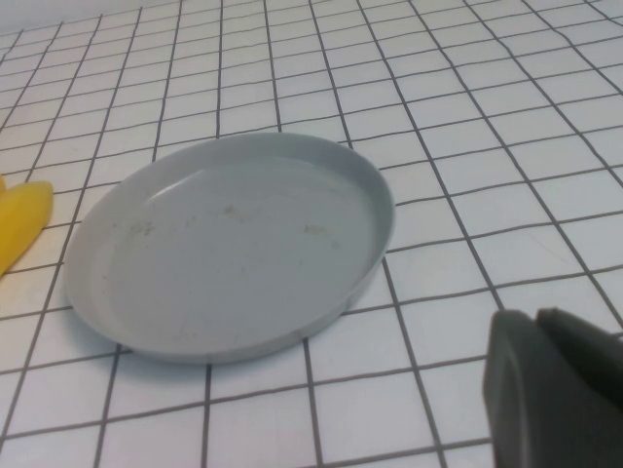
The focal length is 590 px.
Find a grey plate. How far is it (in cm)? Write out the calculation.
Pixel: (228, 245)
Edges: (66, 294), (394, 206)
Size in pixels = √((394 - 66)² + (294 - 206)²) = 340 px
Actual size ≈ 18.8 cm
Depth = focal length · actual size / size in pixels = 590 · 18.8 / 340 = 32.6 cm
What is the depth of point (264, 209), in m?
0.376
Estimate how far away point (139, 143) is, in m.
0.467
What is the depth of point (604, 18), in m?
0.524
